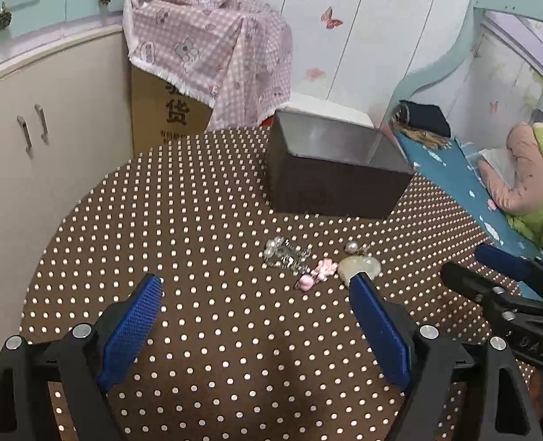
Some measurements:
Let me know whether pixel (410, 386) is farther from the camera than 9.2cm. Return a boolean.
false

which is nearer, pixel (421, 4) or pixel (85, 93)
pixel (85, 93)

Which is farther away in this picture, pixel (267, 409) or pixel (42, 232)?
pixel (42, 232)

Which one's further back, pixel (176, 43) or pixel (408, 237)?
pixel (176, 43)

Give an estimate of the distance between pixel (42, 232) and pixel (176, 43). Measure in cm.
roughly 75.4cm

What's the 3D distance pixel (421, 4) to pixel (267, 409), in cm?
roughly 176.9cm

